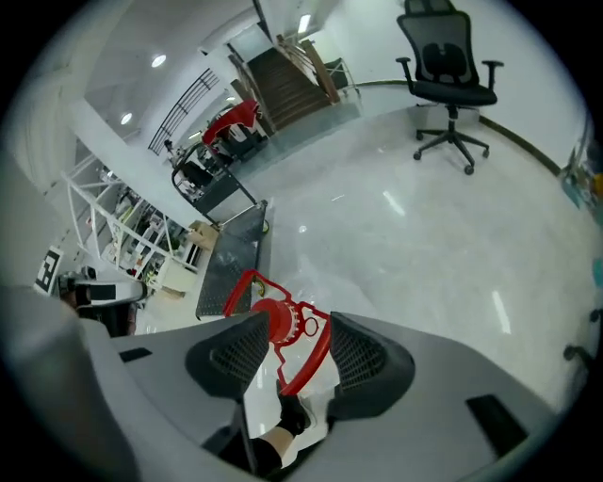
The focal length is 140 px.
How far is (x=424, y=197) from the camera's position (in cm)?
64.2

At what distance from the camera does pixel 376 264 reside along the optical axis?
0.634 meters

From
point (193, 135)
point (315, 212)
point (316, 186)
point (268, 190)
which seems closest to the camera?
point (315, 212)

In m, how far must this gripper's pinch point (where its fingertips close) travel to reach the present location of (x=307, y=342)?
0.653

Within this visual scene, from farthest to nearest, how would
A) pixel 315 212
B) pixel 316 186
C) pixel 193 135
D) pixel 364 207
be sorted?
pixel 193 135, pixel 316 186, pixel 315 212, pixel 364 207

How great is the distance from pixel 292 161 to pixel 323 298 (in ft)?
3.867

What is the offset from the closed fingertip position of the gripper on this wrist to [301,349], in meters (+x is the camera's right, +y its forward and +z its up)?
(0.030, 0.490, -0.456)

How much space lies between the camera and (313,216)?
1.029 meters

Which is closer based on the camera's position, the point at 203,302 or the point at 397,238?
the point at 397,238

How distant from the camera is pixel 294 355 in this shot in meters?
0.595

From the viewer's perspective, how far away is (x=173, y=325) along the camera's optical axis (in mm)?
1397

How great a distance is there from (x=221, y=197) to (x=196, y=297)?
116.1cm

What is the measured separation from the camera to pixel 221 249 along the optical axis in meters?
1.139

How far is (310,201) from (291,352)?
40.56 inches

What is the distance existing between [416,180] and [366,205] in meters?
0.393

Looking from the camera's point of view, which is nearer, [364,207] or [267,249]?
[364,207]

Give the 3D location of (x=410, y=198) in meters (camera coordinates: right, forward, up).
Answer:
(0.665, 0.690, 0.272)

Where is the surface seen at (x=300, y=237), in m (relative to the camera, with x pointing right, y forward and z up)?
(0.019, 0.986, 0.045)

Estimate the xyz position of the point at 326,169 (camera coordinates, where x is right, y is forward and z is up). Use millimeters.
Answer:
(276, 1248, 706)

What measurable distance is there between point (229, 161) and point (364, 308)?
395.3 centimetres

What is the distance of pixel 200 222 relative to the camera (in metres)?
1.416

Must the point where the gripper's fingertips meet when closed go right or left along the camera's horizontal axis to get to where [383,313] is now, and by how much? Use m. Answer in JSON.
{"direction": "right", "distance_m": 0.371}

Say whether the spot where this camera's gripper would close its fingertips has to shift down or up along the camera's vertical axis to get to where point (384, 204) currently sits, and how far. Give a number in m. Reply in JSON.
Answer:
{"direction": "up", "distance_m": 0.291}

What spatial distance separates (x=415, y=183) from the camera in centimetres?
71.5

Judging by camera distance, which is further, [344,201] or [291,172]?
[291,172]

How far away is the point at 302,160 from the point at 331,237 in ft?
2.714

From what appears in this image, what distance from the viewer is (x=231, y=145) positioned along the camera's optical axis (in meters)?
2.158
